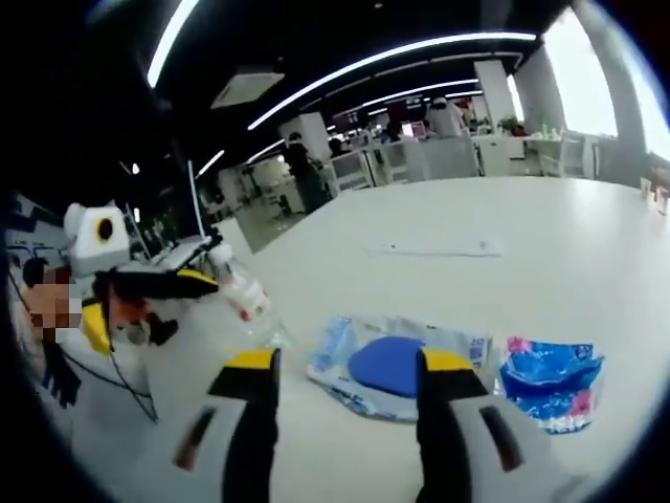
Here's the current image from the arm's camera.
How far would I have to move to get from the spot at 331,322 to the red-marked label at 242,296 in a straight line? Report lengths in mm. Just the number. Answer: 133
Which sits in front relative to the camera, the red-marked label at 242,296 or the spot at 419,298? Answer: red-marked label at 242,296
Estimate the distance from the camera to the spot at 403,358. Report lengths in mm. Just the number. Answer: 232
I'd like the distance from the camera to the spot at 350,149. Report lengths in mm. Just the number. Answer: 2822
